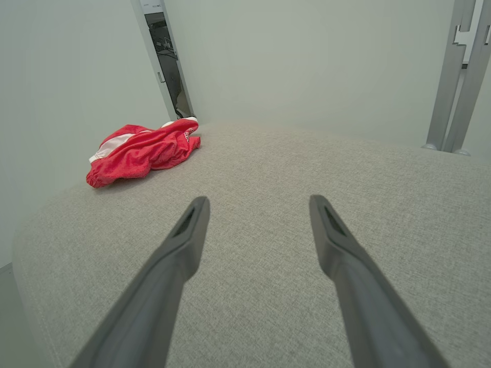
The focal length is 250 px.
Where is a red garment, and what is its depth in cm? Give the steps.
Pixel: (139, 150)
Edges: (90, 161), (196, 136)
Apparent size = sqrt((196 - 90)^2 + (161 - 136)^2) = 109 px
Actual size: about 19.4 cm
Distance from the camera = focal length * actual size / apparent size = 250 * 19.4 / 109 = 44.5 cm
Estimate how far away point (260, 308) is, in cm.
19.9
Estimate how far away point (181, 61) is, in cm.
112.1
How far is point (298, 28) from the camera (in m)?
0.713
